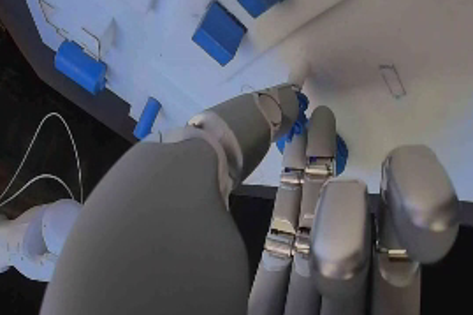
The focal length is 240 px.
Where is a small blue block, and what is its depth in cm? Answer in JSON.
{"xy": [218, 32], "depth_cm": 10.7}
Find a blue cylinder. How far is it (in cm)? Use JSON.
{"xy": [145, 124], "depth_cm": 24.4}
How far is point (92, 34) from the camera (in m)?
0.159
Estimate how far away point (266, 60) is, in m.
0.142
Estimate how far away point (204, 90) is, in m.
0.208
